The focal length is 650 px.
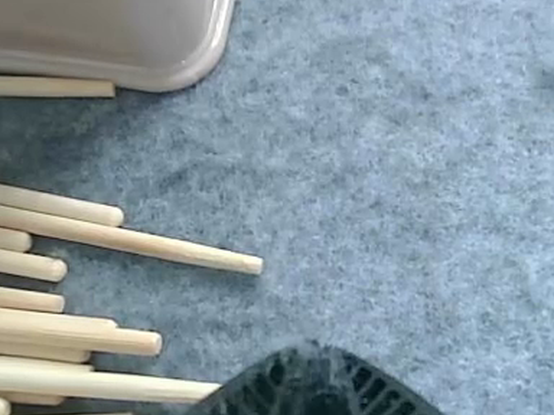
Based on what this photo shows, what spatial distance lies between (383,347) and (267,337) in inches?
1.13

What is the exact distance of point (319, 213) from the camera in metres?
0.17

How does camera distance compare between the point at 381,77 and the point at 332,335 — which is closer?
the point at 332,335

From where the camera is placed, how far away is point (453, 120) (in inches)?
7.18

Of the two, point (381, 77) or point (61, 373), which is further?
point (381, 77)

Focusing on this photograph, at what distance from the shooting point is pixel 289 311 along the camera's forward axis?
0.16 m

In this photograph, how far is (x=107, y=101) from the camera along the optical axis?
0.636 ft

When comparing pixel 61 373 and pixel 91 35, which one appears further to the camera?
pixel 91 35

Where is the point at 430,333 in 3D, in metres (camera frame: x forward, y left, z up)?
(0.158, -0.038, -0.032)

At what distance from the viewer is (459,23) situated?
0.643 ft

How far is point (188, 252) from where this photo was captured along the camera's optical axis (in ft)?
0.56

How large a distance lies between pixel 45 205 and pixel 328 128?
3.02 inches

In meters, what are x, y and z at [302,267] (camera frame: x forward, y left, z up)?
(0.168, -0.006, -0.016)

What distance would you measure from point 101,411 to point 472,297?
0.309 feet

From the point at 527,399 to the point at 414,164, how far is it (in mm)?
68

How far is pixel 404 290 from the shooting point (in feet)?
0.54

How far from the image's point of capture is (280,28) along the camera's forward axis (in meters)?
0.20

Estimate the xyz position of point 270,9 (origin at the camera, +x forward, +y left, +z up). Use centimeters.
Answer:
(20.4, 0.2, 6.0)

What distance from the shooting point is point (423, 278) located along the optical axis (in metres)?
0.16

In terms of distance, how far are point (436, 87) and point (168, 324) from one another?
0.328 ft

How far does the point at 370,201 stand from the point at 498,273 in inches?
1.54
